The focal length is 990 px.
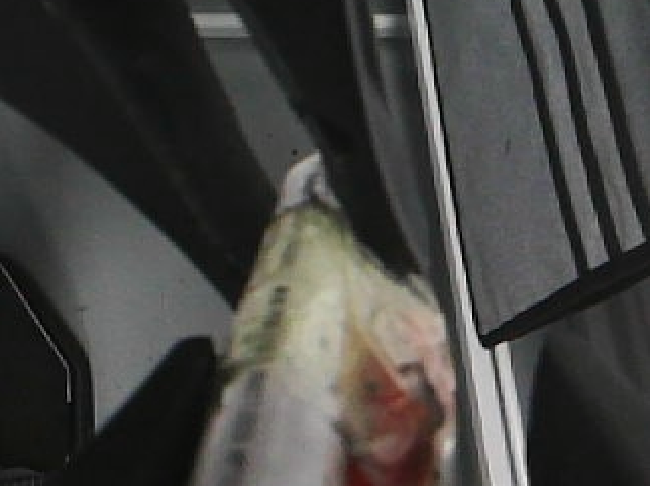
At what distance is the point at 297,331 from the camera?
0.102 metres

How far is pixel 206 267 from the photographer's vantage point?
0.132 metres

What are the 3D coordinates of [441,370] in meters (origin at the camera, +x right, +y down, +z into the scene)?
(0.013, 0.014, 0.114)

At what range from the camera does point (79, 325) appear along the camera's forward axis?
1.102 m

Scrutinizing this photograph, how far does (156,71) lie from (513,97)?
51.2 centimetres

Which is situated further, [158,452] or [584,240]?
[584,240]

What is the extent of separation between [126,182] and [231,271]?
0.018 metres

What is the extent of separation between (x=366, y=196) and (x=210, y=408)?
0.123 feet

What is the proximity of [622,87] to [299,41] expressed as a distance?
0.408m

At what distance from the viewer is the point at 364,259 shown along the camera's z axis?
0.123 m

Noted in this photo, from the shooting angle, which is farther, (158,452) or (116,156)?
(116,156)

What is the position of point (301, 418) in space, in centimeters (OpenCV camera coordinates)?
(-0.2, 1.5, 9.0)

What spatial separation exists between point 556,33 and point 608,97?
0.066m

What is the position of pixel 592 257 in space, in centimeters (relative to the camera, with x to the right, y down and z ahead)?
(14.6, 0.8, 53.3)

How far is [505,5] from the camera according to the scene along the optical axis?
61.2 centimetres

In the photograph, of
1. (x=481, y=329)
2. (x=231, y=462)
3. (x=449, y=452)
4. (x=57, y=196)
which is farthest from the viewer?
(x=57, y=196)

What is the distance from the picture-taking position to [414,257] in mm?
129

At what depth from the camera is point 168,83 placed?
128 mm

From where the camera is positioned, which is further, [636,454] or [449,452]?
[449,452]

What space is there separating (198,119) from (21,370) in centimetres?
96.7

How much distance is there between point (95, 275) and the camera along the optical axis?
1120 mm

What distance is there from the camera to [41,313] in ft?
3.608

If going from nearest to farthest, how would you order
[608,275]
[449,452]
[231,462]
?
[231,462] → [449,452] → [608,275]
